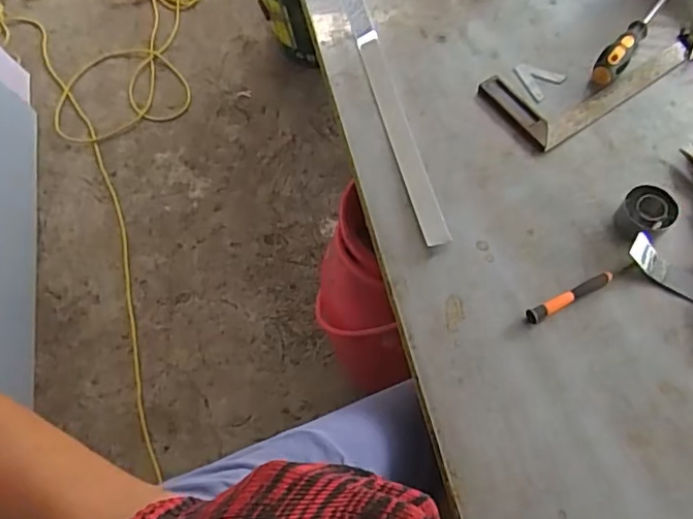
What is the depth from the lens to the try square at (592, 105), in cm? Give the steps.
Edge pixels: (478, 93), (688, 55)
Physical size across the view ~ 25.0 cm
Size in pixels = sqrt((688 - 478)**2 + (93 - 55)**2) = 213 px
Focal length ~ 600 px
Distance = focal length * physical size / size in pixels = 600 * 25.0 / 213 = 70.4 cm
